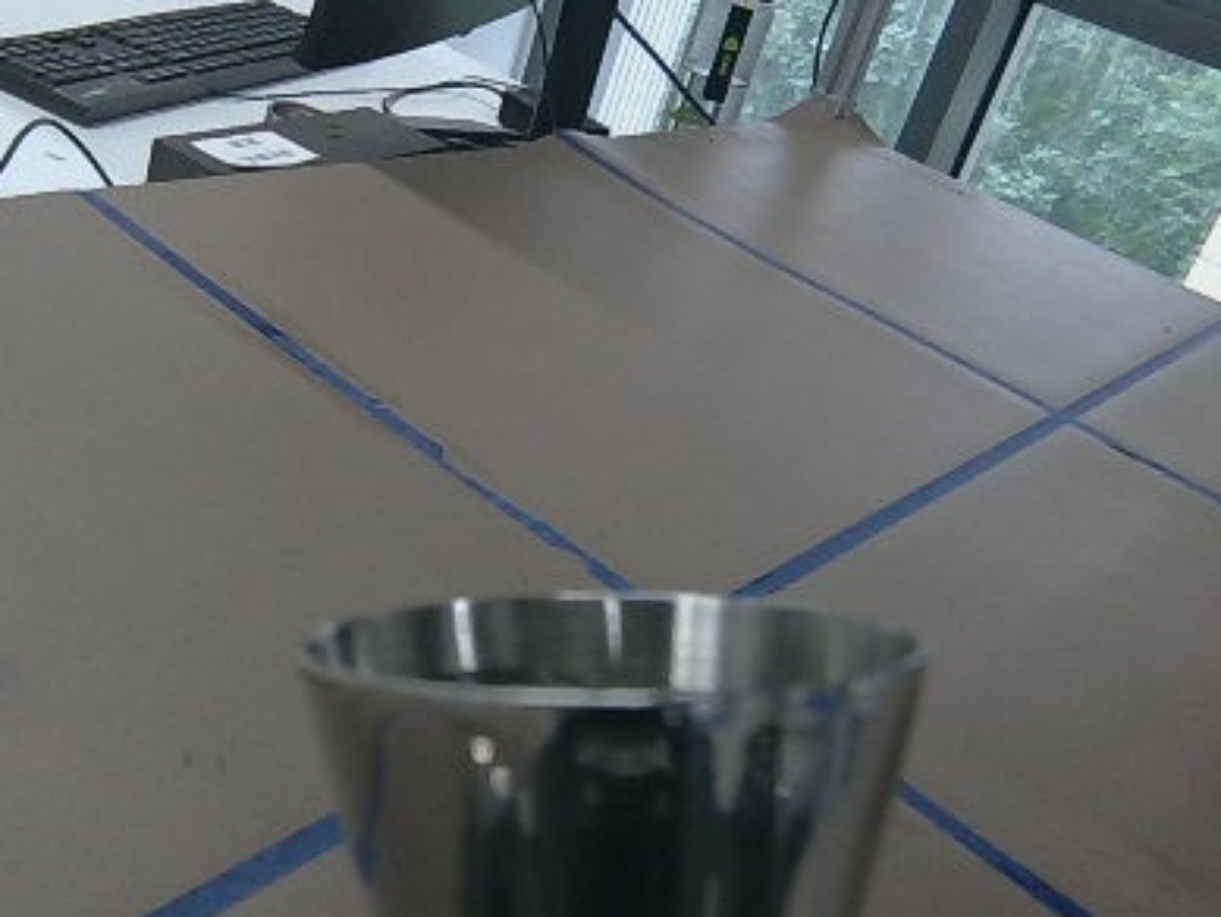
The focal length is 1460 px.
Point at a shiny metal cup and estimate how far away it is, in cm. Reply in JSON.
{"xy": [613, 796], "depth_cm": 9.5}
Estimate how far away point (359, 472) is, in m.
0.583
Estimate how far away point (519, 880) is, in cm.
9.8
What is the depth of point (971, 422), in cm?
79.9
